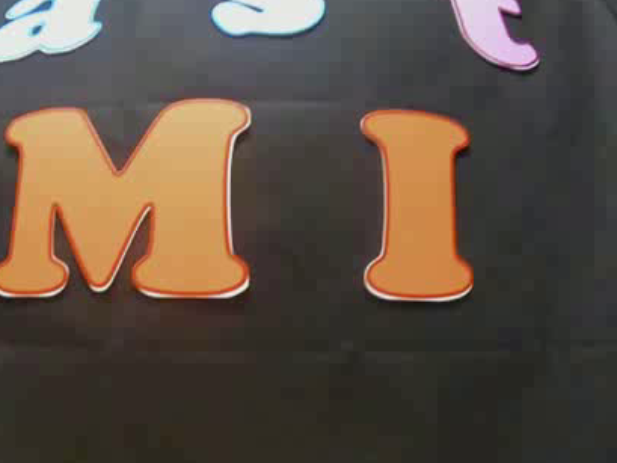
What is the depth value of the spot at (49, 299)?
22.3 in
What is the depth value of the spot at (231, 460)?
22.1 in
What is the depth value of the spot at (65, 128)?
24.5 in
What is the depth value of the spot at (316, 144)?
26.3 in
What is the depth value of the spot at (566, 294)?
26.4 in
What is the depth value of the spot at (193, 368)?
22.7 in
